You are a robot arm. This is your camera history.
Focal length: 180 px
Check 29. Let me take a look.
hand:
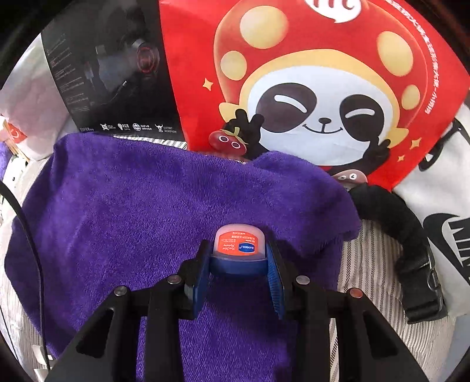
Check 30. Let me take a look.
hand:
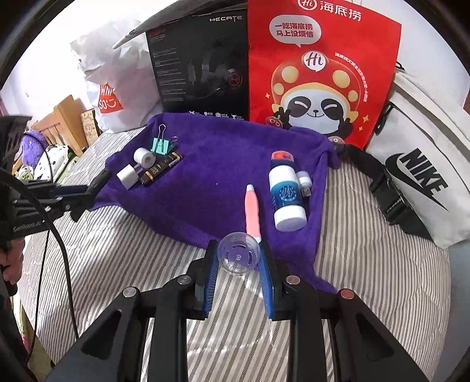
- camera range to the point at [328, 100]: 228 mm
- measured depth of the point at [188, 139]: 320 mm
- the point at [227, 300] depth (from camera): 168 mm
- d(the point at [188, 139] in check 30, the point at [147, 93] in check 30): 170 mm
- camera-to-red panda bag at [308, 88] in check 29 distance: 89 mm
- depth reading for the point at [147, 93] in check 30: 319 mm
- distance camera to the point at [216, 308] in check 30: 163 mm
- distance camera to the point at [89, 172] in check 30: 307 mm
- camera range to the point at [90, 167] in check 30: 318 mm
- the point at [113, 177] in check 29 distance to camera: 152 mm
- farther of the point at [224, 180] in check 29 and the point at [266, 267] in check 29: The point at [224, 180] in check 29
